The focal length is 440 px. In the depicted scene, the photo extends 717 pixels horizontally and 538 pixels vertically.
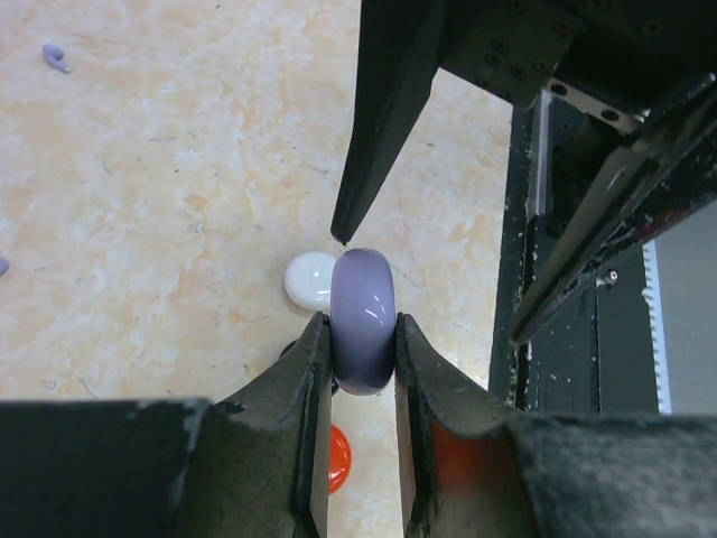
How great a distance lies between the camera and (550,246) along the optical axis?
0.421m

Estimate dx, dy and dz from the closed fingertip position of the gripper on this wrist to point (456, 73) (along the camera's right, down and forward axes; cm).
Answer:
(3.4, -9.3, 1.6)

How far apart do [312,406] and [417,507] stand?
0.088ft

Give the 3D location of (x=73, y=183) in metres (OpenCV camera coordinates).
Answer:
(-0.246, -0.073, 0.367)

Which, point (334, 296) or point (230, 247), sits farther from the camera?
point (230, 247)

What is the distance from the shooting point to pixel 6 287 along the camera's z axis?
0.320 metres

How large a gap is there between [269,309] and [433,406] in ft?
0.937

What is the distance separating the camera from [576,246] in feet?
0.420

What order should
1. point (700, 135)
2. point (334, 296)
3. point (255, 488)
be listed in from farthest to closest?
point (334, 296) > point (700, 135) > point (255, 488)

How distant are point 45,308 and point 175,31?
0.323 m

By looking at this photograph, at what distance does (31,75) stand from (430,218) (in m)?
0.400

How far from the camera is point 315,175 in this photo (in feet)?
1.355

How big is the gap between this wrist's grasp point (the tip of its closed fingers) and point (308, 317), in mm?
207

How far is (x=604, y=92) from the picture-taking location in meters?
0.146

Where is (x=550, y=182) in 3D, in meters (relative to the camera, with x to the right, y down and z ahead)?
(0.193, -0.091, 0.451)

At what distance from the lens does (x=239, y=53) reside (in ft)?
1.537

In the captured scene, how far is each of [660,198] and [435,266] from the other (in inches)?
11.16

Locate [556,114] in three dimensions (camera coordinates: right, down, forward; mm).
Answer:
(219, -177, 496)

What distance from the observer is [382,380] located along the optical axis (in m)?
0.134

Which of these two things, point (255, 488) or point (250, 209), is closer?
point (255, 488)

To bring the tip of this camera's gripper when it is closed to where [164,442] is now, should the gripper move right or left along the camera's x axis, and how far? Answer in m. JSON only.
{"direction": "left", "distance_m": 0.016}

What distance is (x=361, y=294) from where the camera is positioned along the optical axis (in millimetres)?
131

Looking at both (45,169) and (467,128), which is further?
(467,128)

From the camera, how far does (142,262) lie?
0.346 meters

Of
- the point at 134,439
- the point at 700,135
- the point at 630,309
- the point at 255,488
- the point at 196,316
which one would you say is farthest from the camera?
the point at 630,309

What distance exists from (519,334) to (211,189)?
32.0 centimetres

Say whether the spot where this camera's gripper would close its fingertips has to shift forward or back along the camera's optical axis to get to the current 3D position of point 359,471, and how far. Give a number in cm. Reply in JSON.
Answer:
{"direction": "forward", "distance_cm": 15.7}
